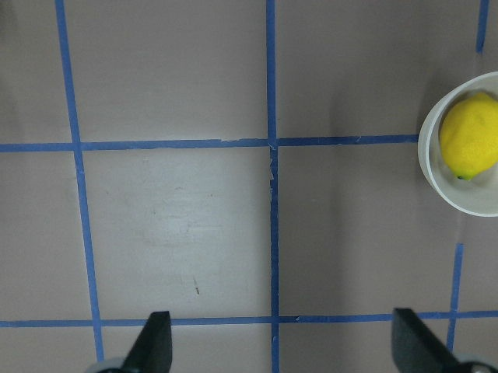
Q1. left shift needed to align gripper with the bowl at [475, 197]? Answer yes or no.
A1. no

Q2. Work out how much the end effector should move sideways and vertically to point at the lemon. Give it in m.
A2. right: 0.219m / up: 0.095m

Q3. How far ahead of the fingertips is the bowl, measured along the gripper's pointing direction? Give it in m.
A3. 0.278m

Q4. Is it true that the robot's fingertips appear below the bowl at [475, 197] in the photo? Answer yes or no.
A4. yes

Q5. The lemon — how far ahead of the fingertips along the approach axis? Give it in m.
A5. 0.239m

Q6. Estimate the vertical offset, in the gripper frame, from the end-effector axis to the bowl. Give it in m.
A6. up: 0.015m

